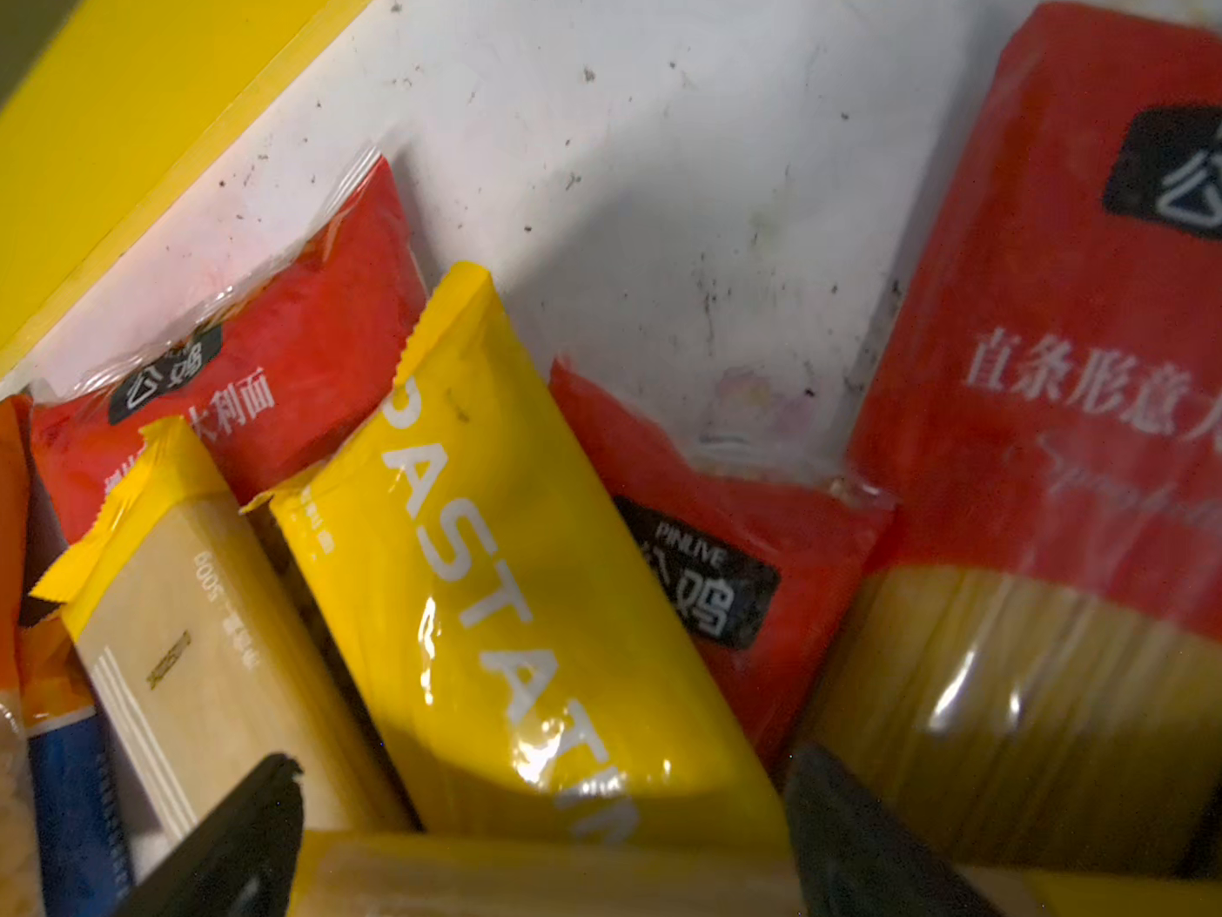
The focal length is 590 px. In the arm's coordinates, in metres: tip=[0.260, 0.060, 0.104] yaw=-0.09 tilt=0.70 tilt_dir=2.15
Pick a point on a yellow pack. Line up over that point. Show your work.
Yellow pack: at (534, 892)
Where the gripper would land: (592, 714)
Gap right in the picture ≈ -0.006 m
Gap up in the picture ≈ -0.026 m
Picture right, in the arm's axes = (cos(yaw), sin(yaw)) = (cos(-0.09), sin(-0.09)) = (0.996, -0.090)
Picture up, in the arm's axes = (-sin(yaw), cos(yaw)) = (0.090, 0.996)
Move = gap right · picture right + gap up · picture up = -0.006 · (0.996, -0.090) + (-0.026) · (0.090, 0.996) = (-0.008, -0.025) m
Target = tip + move = (0.260, 0.060) + (-0.008, -0.025) = (0.252, 0.035) m
Length of the move = √((-0.008)² + (-0.025)²) = 0.026 m
Lined up before the move (within 0.02 m)? 0.026 ≥ 0.02, so no
